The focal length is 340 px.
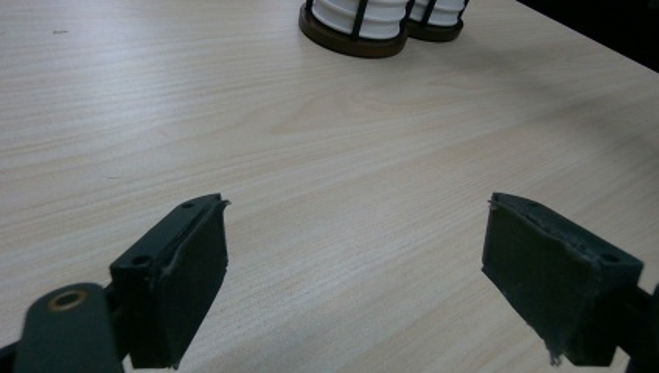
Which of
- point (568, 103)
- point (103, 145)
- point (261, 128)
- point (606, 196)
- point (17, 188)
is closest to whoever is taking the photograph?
point (17, 188)

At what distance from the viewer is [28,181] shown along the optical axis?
0.152 meters

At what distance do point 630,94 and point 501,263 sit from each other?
1.369 feet

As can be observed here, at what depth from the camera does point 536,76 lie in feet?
1.147

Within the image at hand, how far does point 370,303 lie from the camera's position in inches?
5.69

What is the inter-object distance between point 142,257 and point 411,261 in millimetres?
128

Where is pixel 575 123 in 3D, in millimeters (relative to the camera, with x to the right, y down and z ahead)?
(220, -57, 298)

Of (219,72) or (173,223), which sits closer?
(173,223)

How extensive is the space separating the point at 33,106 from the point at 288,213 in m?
0.153

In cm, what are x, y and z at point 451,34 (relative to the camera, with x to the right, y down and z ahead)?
(13.0, -16.2, 35.8)

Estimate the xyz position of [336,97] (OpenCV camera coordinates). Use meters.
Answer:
(0.005, -0.066, 0.250)

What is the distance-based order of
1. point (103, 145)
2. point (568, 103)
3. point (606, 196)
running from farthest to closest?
point (568, 103) → point (606, 196) → point (103, 145)

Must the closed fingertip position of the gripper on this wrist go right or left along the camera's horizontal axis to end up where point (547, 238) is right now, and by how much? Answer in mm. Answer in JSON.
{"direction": "right", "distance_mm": 39}

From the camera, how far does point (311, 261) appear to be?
0.500 feet

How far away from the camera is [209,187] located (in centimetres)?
17.0

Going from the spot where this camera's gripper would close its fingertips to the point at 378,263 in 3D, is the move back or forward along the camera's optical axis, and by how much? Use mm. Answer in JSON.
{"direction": "forward", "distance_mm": 46}

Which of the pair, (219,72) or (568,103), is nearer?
(219,72)

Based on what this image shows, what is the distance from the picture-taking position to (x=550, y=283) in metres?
0.074

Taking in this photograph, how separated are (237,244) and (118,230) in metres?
0.050

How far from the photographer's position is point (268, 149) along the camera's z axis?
0.645ft

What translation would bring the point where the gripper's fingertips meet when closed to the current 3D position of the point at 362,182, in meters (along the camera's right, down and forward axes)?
(0.010, -0.010, 0.080)

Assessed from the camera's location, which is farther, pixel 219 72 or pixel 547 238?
pixel 219 72

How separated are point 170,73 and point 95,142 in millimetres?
77

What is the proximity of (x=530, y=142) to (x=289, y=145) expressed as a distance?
0.624 feet

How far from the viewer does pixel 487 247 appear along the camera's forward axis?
0.317 feet

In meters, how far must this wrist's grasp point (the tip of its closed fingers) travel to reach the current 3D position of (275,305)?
0.055

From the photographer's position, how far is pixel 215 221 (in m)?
0.083
